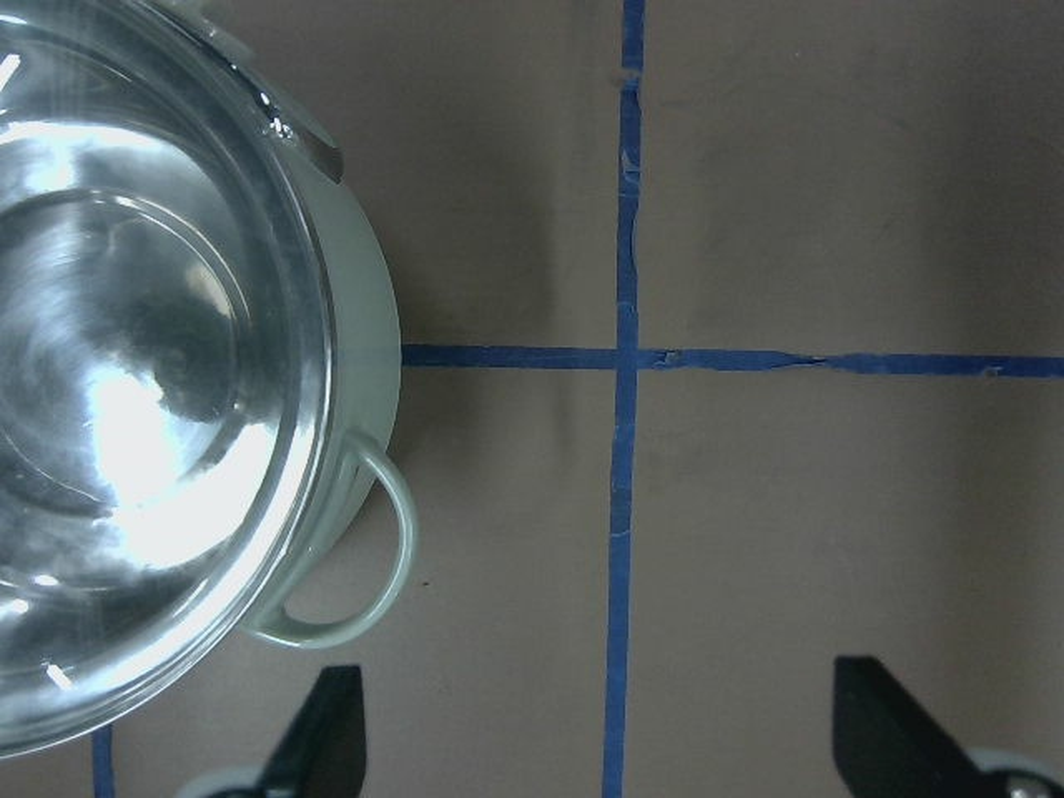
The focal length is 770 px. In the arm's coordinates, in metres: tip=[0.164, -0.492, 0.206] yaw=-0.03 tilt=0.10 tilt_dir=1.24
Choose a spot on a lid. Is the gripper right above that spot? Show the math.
Lid: at (163, 303)
Spot straight below the gripper: (550, 524)
Gap right in the picture ≈ -0.156 m
Gap up in the picture ≈ 0.100 m
Picture right, in the arm's axes = (cos(yaw), sin(yaw)) = (cos(-0.03), sin(-0.03)) = (1.000, -0.030)
Picture up, in the arm's axes = (-sin(yaw), cos(yaw)) = (0.030, 1.000)
Move = gap right × picture right + gap up × picture up = -0.156 × (1.000, -0.030) + 0.100 × (0.030, 1.000) = (-0.153, 0.105) m
Target = tip + move = (0.164, -0.492) + (-0.153, 0.105) = (0.011, -0.387) m
Distance to move = √((-0.153)² + 0.105²) = 0.186 m
Lined up (within 0.02 m)? 0.186 ≥ 0.02, so no
